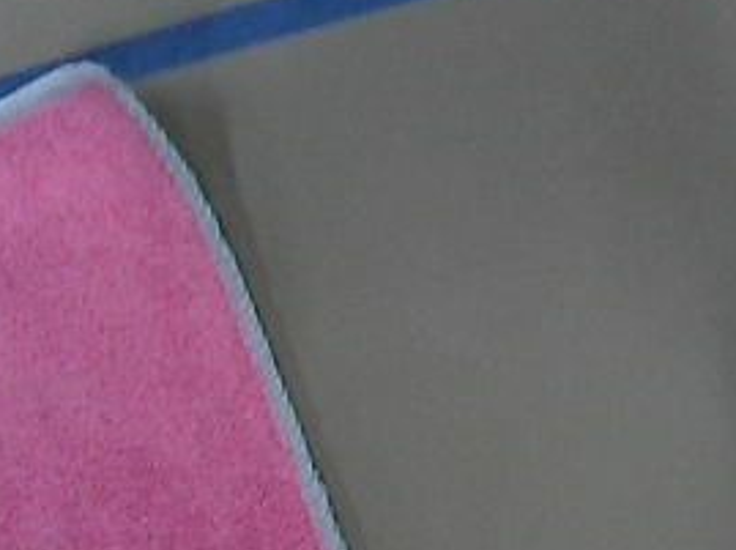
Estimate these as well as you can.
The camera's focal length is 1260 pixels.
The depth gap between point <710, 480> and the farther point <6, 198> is 6.5 centimeters.
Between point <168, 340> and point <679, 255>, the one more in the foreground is point <679, 255>.
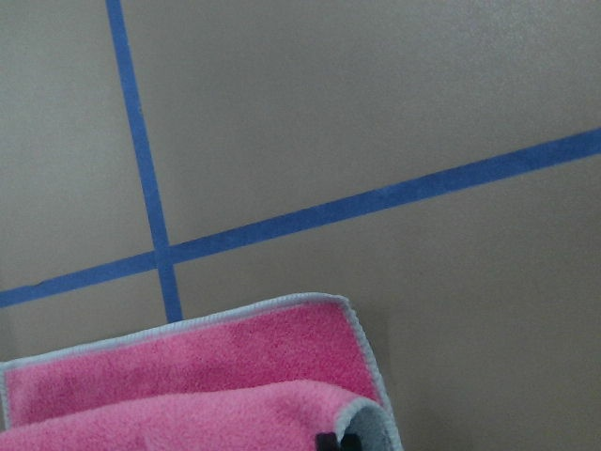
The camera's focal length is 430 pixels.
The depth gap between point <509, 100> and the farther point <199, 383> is 3.8 centimeters.
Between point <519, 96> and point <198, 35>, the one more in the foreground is point <519, 96>.
